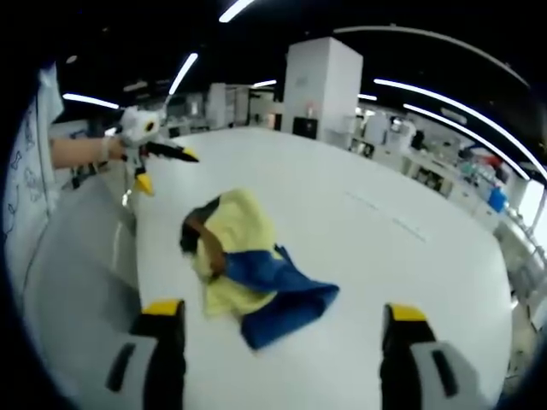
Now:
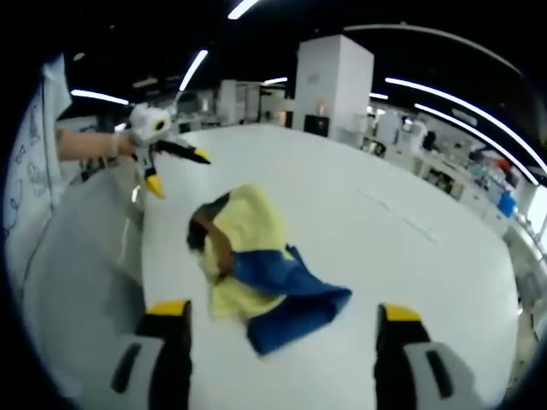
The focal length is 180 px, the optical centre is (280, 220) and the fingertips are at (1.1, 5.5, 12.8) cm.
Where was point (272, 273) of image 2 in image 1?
[261, 272]
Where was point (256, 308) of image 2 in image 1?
[249, 305]
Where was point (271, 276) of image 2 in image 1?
[261, 275]
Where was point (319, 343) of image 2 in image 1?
[309, 338]
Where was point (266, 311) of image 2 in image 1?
[258, 308]
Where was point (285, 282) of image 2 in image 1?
[274, 280]
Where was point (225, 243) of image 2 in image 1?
[216, 244]
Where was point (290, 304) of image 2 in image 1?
[280, 301]
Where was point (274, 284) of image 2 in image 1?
[264, 282]
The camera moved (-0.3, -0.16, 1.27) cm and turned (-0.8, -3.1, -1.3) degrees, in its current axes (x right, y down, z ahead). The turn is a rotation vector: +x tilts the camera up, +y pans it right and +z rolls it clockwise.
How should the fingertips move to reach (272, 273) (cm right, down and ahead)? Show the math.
In image 1: (261, 272)
Lens distortion: small
Corrected for the turn = (261, 272) rotated by (0.8, 3.1, 1.3) degrees = (270, 269)
Parallax in y = 269 - 273 = -4 px, too small to triangulate
Depth by eye ~ 19.0 cm
Right of the camera ~ -1.0 cm
Down from the camera ~ 5.8 cm
Offset = (right, down, depth) - fingertips = (-1.0, 5.8, 19.0) - (1.1, 5.5, 12.8) = (-2.1, 0.3, 6.2) cm
Would closing now pinch that exact spot? no
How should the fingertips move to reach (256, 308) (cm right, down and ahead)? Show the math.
In image 1: (249, 305)
Lens distortion: small
Corrected for the turn = (249, 305) rotated by (0.8, 3.1, 1.3) degrees = (257, 301)
Parallax in y = 301 - 308 = -7 px, too small to triangulate
Depth by eye ~ 18.8 cm
Right of the camera ~ -2.8 cm
Down from the camera ~ 10.2 cm
Offset = (right, down, depth) - fingertips = (-2.8, 10.2, 18.8) - (1.1, 5.5, 12.8) = (-3.9, 4.7, 6.0) cm
Would closing now pinch that exact spot? no
